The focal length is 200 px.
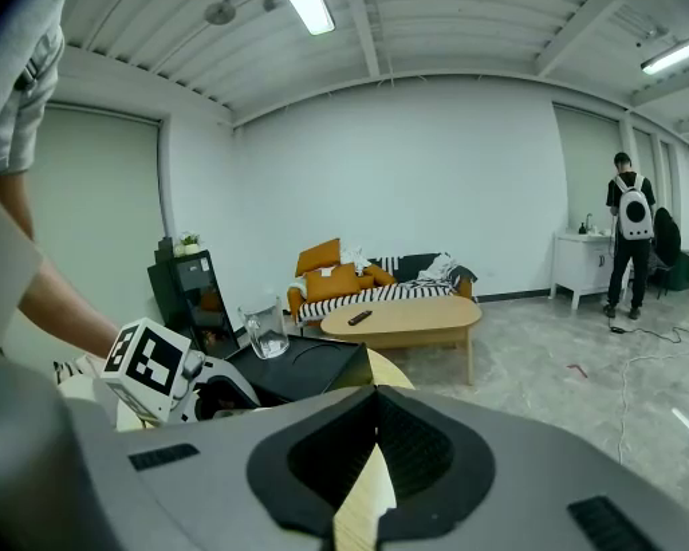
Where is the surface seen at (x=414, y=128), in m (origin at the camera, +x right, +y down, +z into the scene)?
(0.724, -1.652, 1.900)

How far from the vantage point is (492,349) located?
1269 mm

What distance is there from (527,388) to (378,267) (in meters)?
1.740

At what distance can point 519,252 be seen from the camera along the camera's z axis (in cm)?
184.8

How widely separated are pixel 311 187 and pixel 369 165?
0.717 m

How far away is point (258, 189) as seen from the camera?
2523 mm

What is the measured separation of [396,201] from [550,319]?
205.3cm

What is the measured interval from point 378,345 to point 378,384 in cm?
80.9

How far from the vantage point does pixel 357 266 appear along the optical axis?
2241 millimetres

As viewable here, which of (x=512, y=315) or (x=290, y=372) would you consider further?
(x=512, y=315)

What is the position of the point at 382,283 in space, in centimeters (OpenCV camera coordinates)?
(40.1, 8.4, 211.3)

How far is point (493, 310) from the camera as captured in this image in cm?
184.2

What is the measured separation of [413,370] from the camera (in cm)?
129.2

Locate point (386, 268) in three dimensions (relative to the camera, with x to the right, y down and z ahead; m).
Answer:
(0.465, -0.076, 2.218)

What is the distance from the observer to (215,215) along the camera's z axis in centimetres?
219.0

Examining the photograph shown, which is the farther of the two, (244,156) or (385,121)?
(244,156)

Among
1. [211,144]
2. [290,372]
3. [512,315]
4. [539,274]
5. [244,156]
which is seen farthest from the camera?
[244,156]

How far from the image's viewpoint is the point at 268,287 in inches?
110.10

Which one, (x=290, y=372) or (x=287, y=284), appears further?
(x=287, y=284)

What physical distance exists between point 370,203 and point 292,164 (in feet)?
3.564

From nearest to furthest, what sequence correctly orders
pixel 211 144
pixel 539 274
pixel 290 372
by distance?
pixel 290 372 → pixel 539 274 → pixel 211 144

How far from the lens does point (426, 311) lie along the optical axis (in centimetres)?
117.9

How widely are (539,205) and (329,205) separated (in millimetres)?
2501
